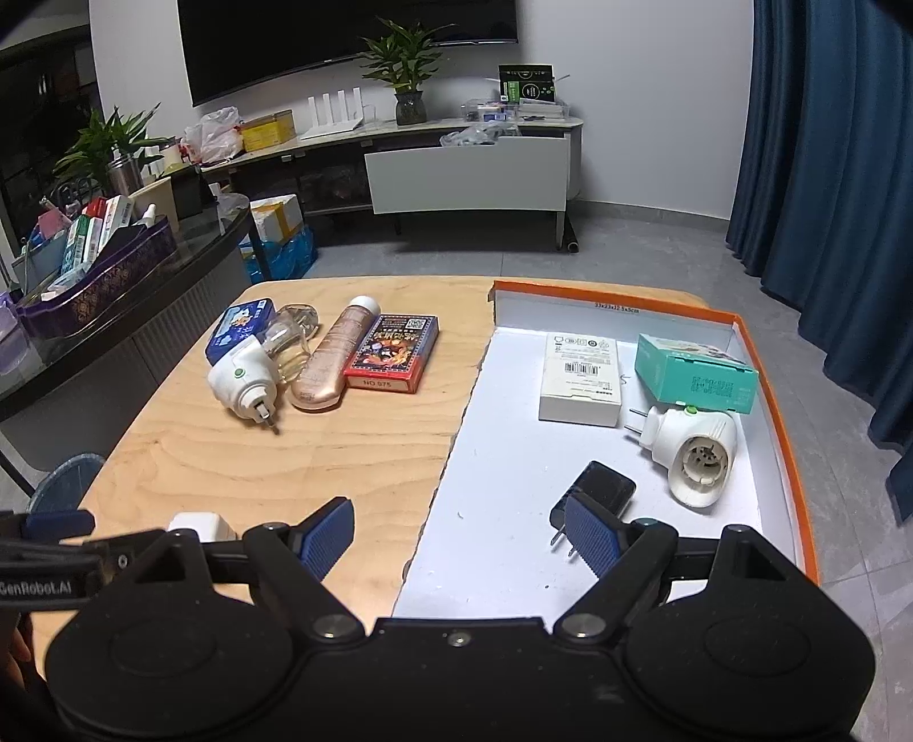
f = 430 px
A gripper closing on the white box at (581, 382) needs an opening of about 2.2 in.
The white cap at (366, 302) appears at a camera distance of 15.3 in.
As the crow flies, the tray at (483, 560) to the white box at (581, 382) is 5.6 in.
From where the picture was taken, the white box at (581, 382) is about 11.6 in away.
